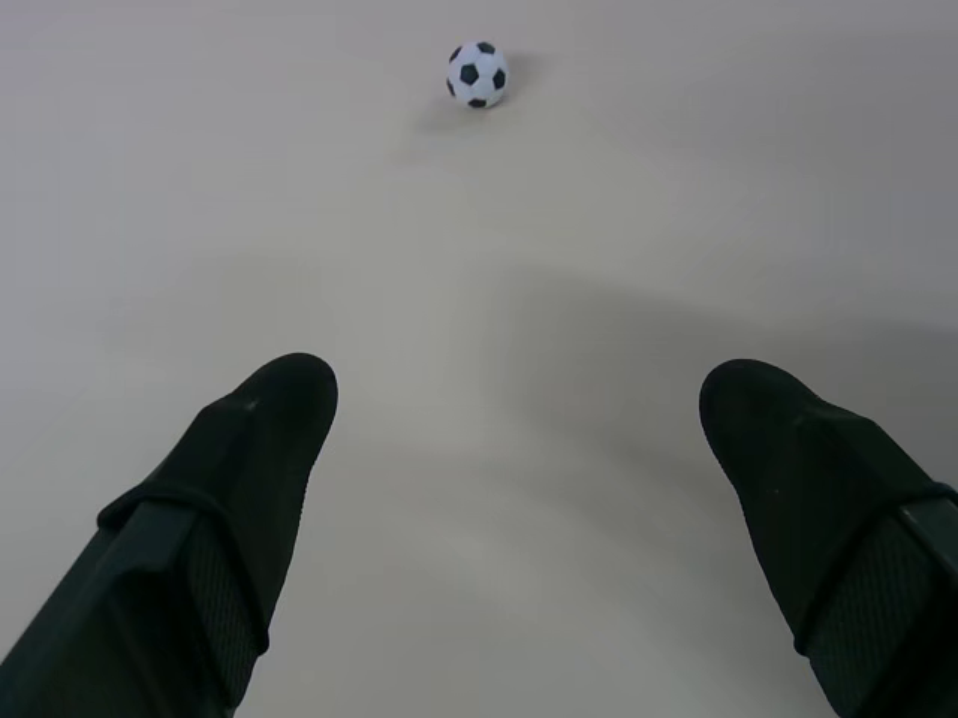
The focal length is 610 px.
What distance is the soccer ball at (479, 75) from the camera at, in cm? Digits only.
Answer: 21.5
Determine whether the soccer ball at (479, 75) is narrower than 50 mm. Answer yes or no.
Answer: yes
